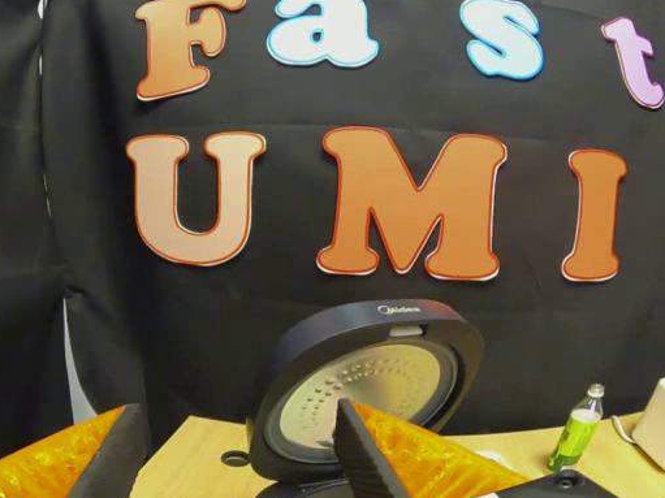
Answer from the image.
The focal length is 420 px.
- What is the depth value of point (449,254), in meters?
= 0.815
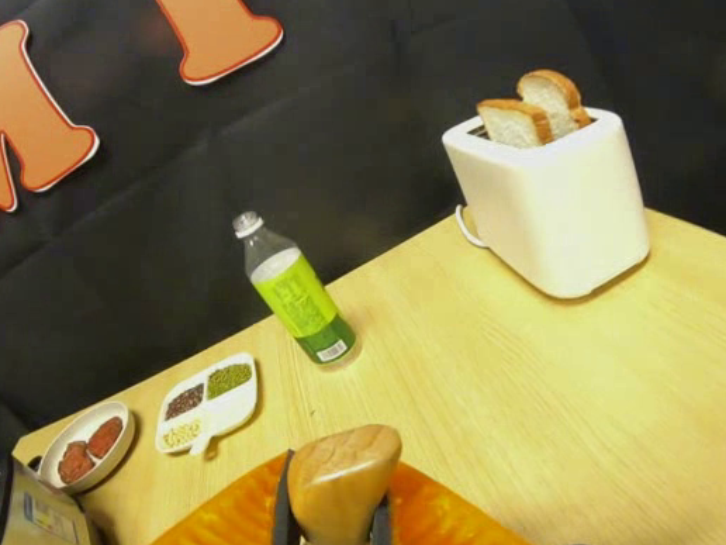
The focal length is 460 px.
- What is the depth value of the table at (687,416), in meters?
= 0.241
